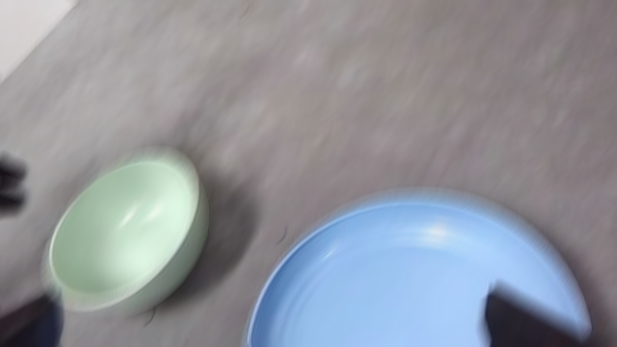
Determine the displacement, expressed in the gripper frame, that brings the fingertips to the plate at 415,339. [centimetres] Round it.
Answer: 9 cm to the right, 15 cm down, 19 cm forward
